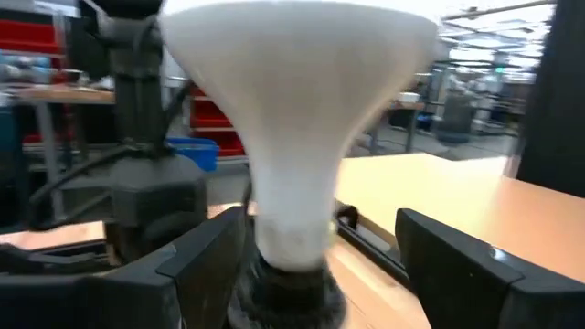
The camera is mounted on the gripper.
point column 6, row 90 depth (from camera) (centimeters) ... 180
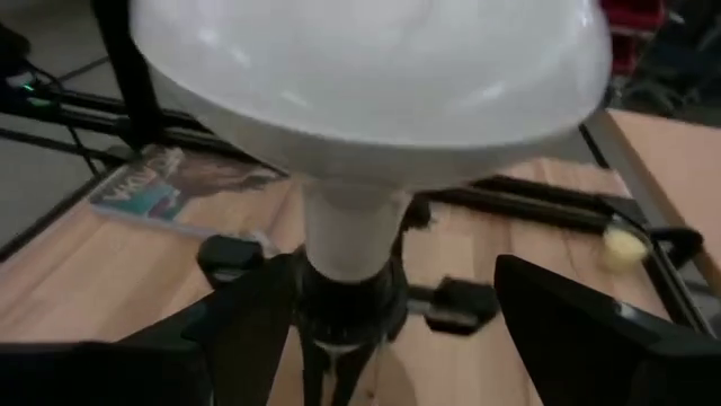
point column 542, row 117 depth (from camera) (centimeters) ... 9
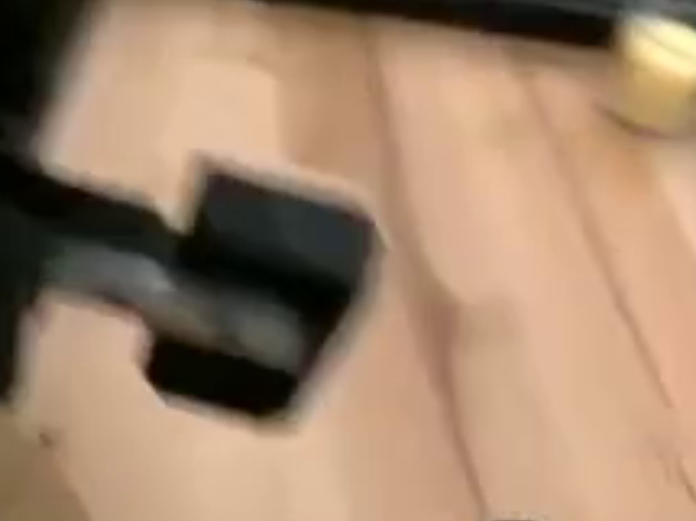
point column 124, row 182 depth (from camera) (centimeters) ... 40
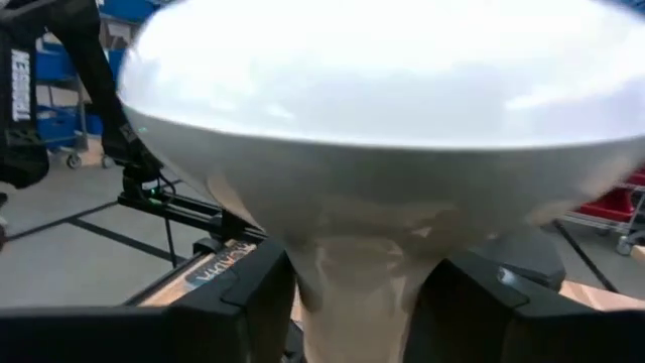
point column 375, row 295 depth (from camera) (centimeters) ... 7
